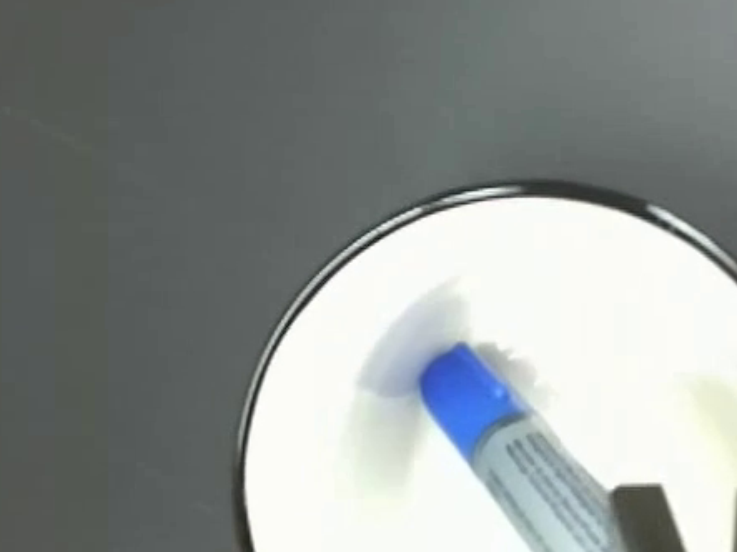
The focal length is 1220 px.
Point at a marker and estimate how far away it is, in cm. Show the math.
Pixel: (534, 481)
Edge pixels: (490, 493), (560, 441)
Span in the image = √((560 - 490)² + (493 - 441)²) = 87 px
Actual span ≈ 1.6 cm
Distance from the camera = focal length · actual span / span in the image = 1220 · 1.6 / 87 = 22.4 cm
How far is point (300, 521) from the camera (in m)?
0.197
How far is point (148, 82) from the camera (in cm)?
29.2
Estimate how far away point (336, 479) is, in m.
0.202
